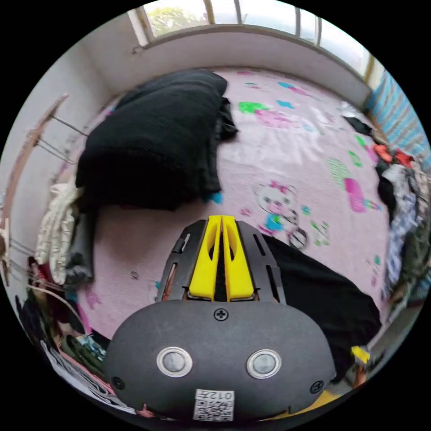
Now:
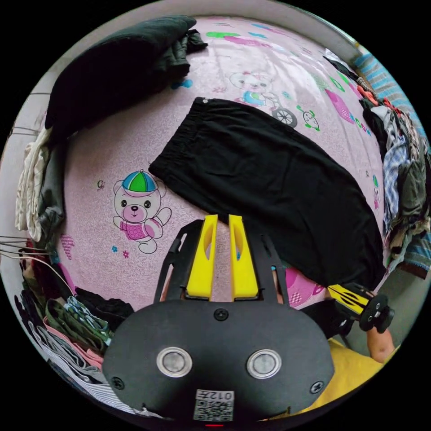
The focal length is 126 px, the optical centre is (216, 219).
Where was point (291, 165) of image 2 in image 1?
[293, 287]
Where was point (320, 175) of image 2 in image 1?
[317, 289]
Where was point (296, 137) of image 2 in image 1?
[303, 260]
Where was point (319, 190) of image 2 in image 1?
[314, 301]
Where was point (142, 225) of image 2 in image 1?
hidden
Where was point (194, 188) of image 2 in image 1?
hidden
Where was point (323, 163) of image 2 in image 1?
[322, 278]
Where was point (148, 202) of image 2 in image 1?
hidden
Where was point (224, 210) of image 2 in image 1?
hidden
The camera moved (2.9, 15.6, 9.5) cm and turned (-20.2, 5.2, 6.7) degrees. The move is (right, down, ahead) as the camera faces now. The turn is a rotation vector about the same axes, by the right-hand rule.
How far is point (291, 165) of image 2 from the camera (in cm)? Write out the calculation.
Same point in image 1: (293, 287)
Lens distortion: too large to triangulate
Estimated depth ≈ 21.4 cm
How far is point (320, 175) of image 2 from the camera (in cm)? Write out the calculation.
Same point in image 1: (317, 289)
Lens distortion: too large to triangulate
Estimated depth ≈ 21.6 cm
